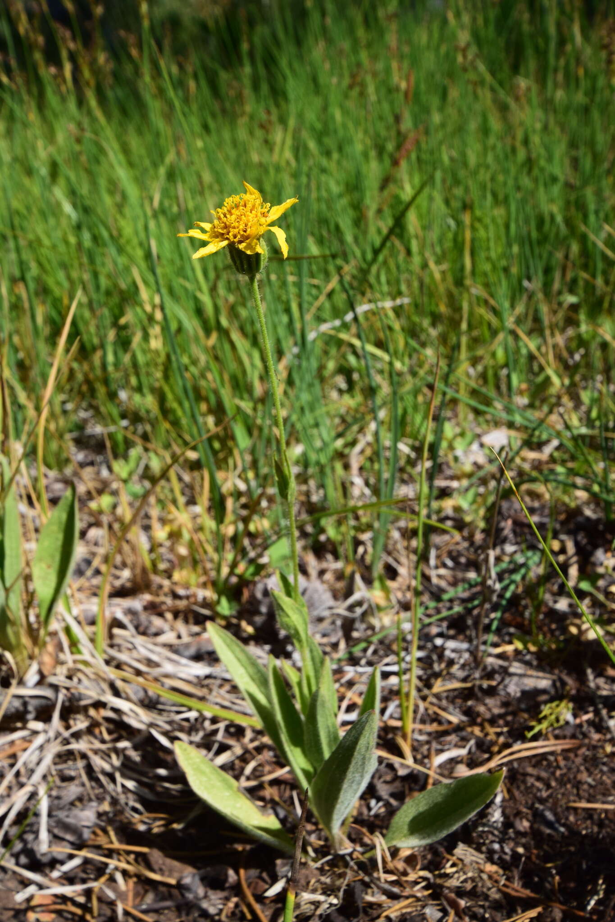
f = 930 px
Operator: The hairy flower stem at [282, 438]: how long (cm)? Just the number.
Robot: 10.0
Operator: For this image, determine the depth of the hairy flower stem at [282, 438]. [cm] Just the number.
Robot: 27.4
